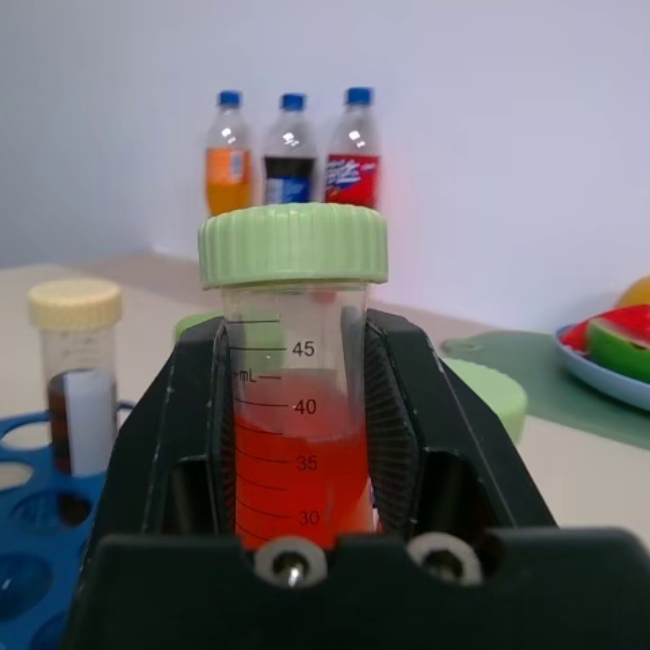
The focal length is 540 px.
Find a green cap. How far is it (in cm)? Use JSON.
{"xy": [289, 243], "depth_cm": 8.0}
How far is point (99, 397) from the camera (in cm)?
20.2
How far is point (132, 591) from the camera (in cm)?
5.3
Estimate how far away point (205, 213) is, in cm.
83.0
